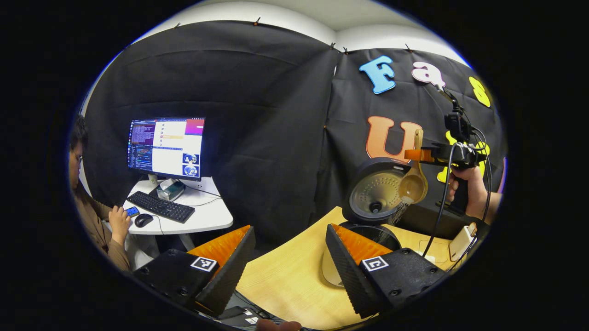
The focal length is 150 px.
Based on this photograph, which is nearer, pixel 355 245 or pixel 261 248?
pixel 355 245

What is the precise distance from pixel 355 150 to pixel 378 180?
1.644ft

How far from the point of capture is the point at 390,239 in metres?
0.314

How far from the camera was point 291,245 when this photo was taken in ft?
1.402

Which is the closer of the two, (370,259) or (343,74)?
(370,259)

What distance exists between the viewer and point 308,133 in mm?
872

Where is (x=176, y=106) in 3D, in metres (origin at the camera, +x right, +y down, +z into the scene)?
(-0.621, -0.368, 0.529)

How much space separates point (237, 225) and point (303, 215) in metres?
0.472

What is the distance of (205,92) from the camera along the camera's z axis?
0.577 m

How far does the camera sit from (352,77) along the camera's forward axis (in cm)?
78.1

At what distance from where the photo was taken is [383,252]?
7.6 centimetres

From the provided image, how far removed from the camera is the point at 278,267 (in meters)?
0.322

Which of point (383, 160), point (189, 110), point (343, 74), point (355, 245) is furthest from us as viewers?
point (343, 74)

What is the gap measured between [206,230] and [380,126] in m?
0.958

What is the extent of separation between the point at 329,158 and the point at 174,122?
0.874 m

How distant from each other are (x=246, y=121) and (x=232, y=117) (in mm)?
82

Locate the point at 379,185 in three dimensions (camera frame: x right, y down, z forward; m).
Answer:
(0.227, 0.055, 0.331)

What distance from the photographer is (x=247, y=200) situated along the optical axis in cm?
84.6

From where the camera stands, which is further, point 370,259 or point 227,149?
point 227,149

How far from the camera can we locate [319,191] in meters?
0.960

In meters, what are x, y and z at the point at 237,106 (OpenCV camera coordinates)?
(-0.298, -0.368, 0.680)

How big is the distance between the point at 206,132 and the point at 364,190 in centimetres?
77.3

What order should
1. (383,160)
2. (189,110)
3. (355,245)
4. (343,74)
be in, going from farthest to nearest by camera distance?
(343,74), (189,110), (383,160), (355,245)
